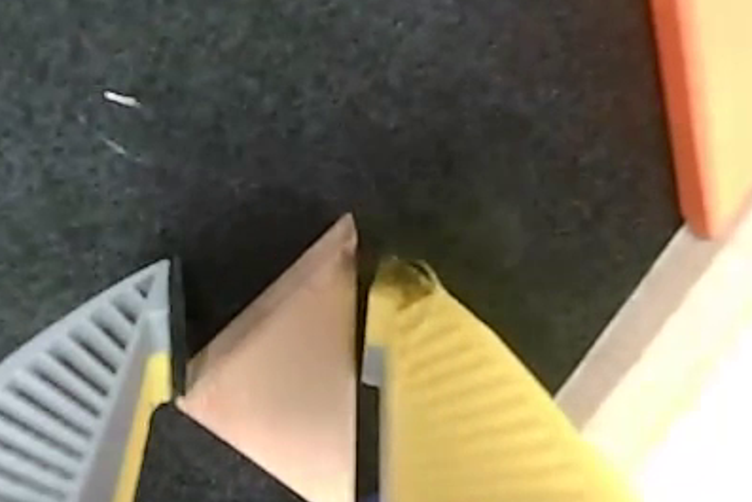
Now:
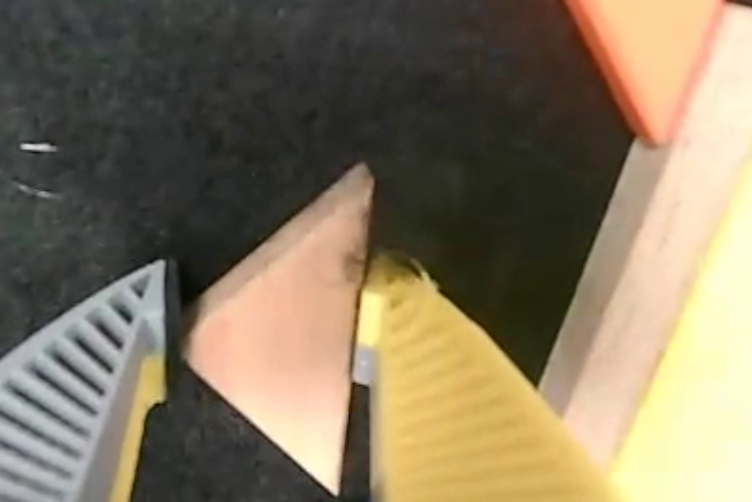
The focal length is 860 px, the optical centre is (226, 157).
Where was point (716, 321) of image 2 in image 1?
[707, 409]
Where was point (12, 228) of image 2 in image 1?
[69, 170]
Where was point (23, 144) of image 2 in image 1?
[108, 92]
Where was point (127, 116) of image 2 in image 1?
[218, 88]
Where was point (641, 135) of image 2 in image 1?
[694, 225]
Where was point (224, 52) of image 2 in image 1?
[331, 49]
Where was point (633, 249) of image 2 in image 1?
[653, 327]
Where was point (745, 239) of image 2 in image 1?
out of view
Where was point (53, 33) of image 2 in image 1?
out of view
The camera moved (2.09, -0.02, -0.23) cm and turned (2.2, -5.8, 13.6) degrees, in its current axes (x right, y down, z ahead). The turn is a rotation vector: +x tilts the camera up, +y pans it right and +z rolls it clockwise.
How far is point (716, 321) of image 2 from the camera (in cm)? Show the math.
Same point in image 1: (707, 409)
Lens distortion: small
Without the rotation = (707, 409) rotated by (-2.2, 5.8, -13.6) degrees = (889, 323)
Disparity in x = 889 - 716 = 173 px
Pixels from centre = 889 - 226 = 663 px
Depth = (focal length * move right - pixels from centre * move ahead) / disparity = (860 * 2.09 - 663 * (-0.23)) / 173 = (1797.4 - (-152.49)) / 173 = 1949.89 / 173 = 11.3 cm
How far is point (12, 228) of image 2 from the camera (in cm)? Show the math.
Same point in image 1: (69, 170)
Lens distortion: small
Without the rotation = (69, 170) rotated by (-2.2, 5.8, -13.6) degrees = (168, 228)
Disparity in x = 168 - 12 = 156 px
Pixels from centre = 168 - 226 = -58 px
Depth = (focal length * move right - pixels from centre * move ahead) / disparity = (860 * 2.09 - (-58) * (-0.23)) / 156 = (1797.4 - 13.34) / 156 = 1784.06 / 156 = 11.4 cm
